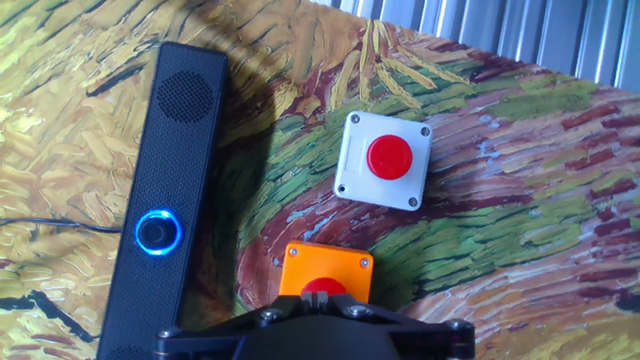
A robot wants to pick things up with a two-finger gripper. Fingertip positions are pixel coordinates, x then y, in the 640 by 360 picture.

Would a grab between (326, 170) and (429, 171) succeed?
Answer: Yes

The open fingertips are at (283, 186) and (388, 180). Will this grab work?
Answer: No

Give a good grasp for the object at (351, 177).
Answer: [[327, 153], [431, 172]]

